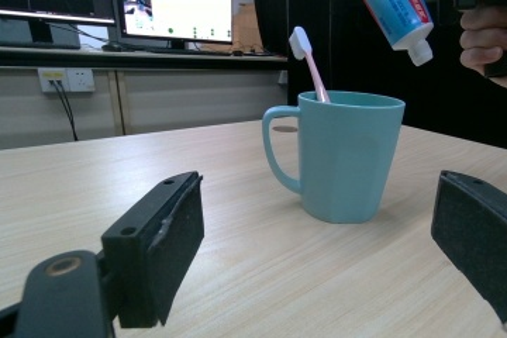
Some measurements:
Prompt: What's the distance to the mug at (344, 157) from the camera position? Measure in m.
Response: About 0.233 m

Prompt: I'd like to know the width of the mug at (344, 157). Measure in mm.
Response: About 107 mm

